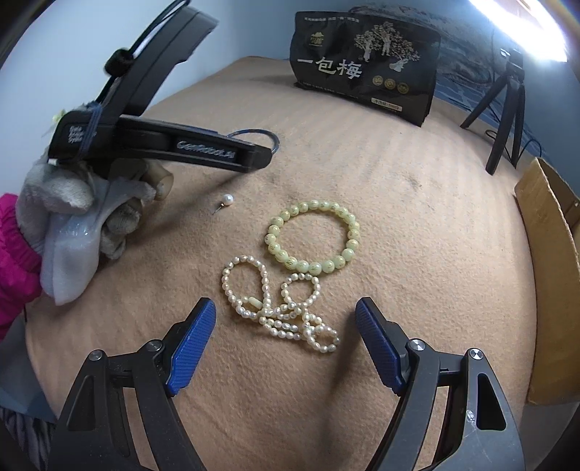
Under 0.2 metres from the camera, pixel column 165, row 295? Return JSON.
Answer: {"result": true}
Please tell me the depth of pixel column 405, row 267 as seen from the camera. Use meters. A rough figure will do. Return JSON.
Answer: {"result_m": 0.13}
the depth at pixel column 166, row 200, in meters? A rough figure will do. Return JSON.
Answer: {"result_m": 0.18}
